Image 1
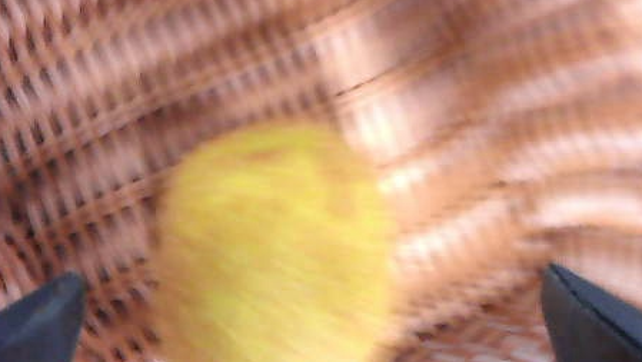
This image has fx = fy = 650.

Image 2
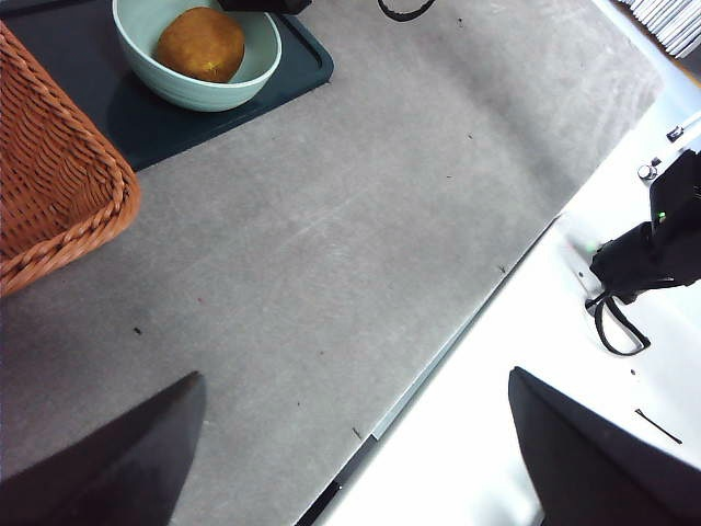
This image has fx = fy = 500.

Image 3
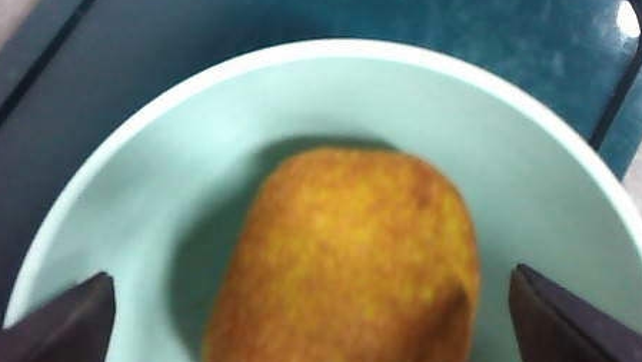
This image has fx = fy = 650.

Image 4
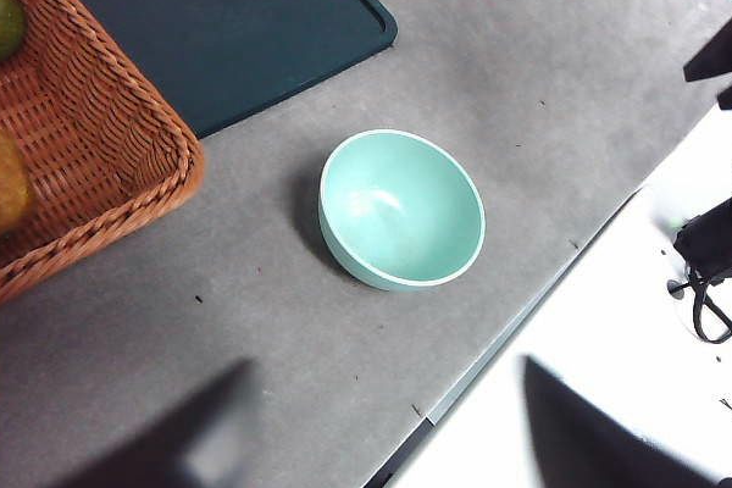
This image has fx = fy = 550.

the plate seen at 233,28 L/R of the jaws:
Left.
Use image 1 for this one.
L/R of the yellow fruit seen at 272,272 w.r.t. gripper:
Left.
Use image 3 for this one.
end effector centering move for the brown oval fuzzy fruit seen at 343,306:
Right 0.2 inches; down 0.2 inches.
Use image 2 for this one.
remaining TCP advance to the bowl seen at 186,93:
11.0 inches.
